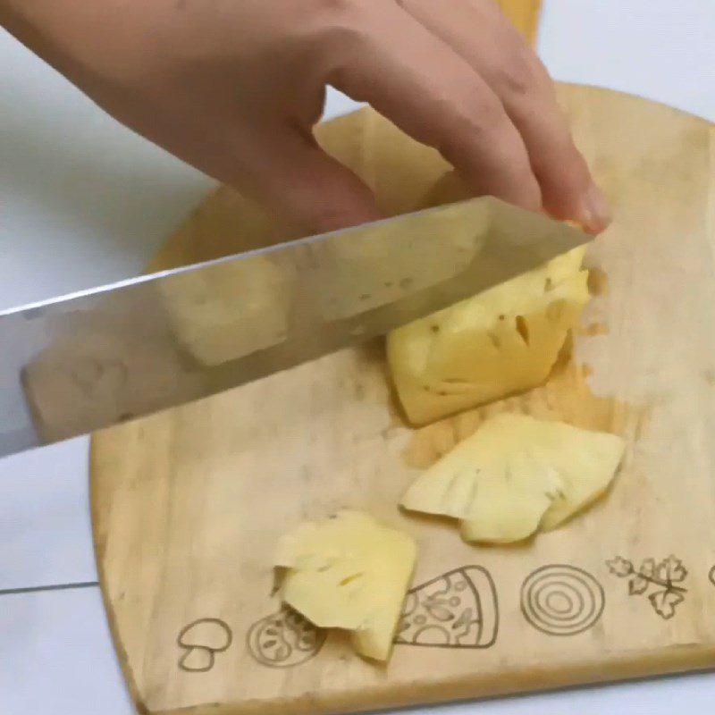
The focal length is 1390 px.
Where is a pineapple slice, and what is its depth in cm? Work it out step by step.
Position in the image: (517, 478)
Endpoints: (401, 503), (621, 453)
Size in the image = √((621 - 401)² + (503 - 453)²) = 226 px
Physical size ≈ 7.2 cm
Distance = focal length · physical size / size in the image = 1390 · 7.2 / 226 = 44.3 cm
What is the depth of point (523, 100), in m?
0.468
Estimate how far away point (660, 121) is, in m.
0.537
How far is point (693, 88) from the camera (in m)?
0.577
